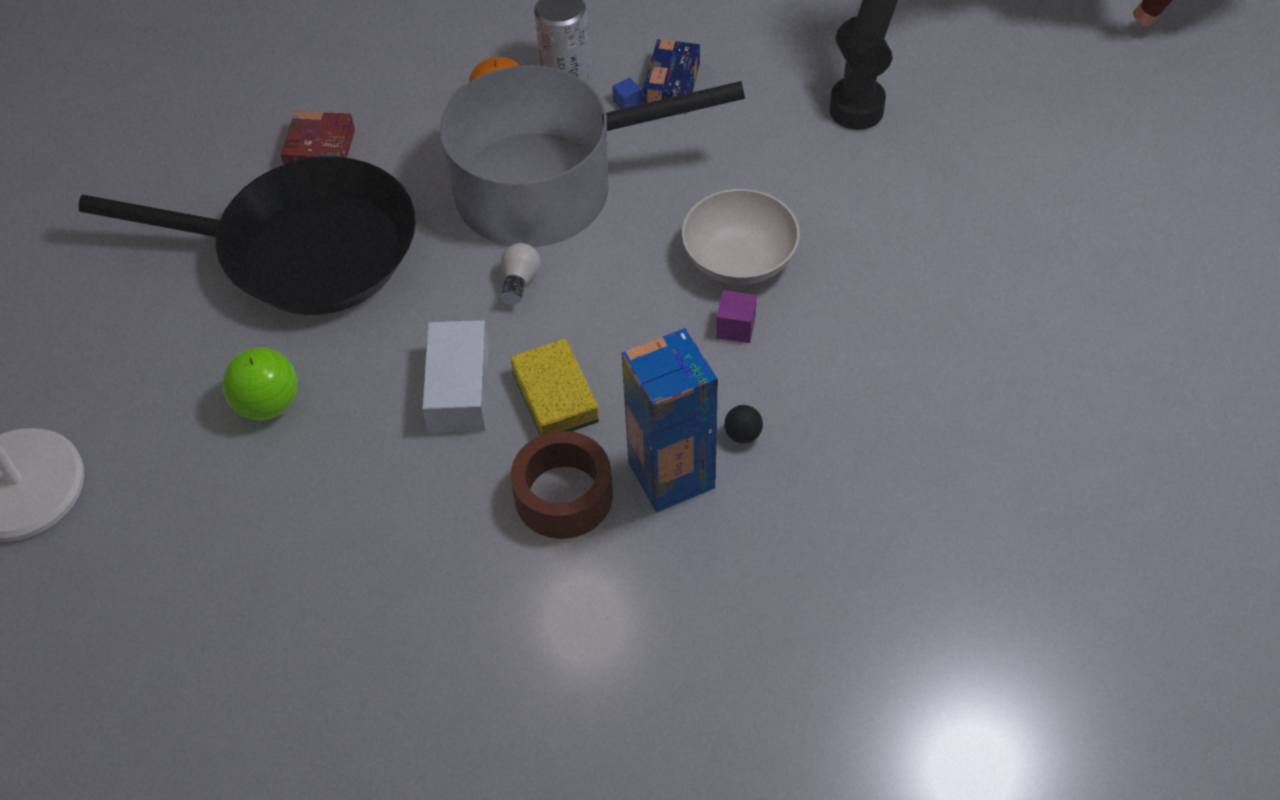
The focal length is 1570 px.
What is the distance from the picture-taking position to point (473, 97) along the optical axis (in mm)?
1933

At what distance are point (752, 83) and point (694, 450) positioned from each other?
2.141 feet

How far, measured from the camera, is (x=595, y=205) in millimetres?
1915

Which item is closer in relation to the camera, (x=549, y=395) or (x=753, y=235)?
(x=549, y=395)

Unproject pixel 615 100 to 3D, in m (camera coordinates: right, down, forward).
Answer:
(-0.032, -0.391, 2.045)

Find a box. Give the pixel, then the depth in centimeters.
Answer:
(670, 418), 155.5 centimeters

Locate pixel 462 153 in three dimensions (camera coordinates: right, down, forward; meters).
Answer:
(-0.223, -0.310, 1.970)

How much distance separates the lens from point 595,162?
185.8 cm

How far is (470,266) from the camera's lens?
1896 mm

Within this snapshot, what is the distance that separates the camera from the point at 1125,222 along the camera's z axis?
1.91 m

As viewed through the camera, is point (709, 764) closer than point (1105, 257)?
Yes

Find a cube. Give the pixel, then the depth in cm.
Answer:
[736, 316], 178.9 cm

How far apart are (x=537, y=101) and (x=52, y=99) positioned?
66.3 cm

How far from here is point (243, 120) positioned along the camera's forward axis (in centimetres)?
205.2

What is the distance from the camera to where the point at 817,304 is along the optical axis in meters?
1.85

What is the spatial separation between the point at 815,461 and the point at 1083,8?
836mm

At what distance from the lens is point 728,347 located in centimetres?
181.4

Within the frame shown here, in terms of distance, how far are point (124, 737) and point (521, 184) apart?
742 millimetres

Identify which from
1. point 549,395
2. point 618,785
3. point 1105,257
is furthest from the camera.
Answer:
point 1105,257
